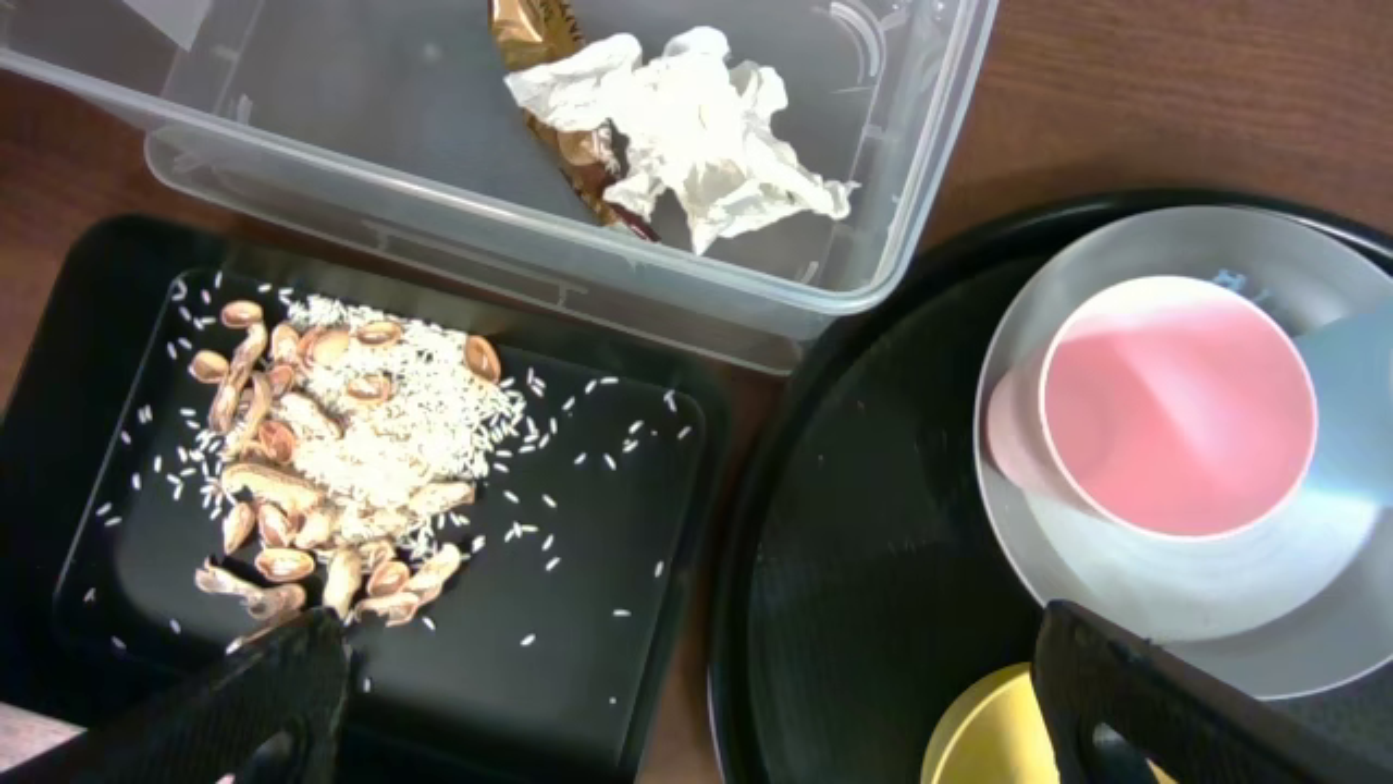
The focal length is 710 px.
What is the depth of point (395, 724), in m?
0.280
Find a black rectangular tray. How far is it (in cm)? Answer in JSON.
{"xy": [490, 708], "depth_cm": 28.0}
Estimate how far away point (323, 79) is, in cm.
32.4
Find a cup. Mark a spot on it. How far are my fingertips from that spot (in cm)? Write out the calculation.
Where the fingertips would meet: at (691, 643), depth ≈ 9.5 cm
Cup: at (1346, 349), depth ≈ 28.3 cm
Ahead = object depth - fingertip depth = 28.3 - 9.5 = 18.8 cm
Right of the fingertips ≈ 26.3 cm
Down from the fingertips ≈ -5.2 cm
Straight-line distance = sqrt(ahead^2 + right^2 + down^2) = sqrt(18.8^2 + 26.3^2 + (-5.2)^2) = 32.7 cm
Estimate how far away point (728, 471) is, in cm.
29.2
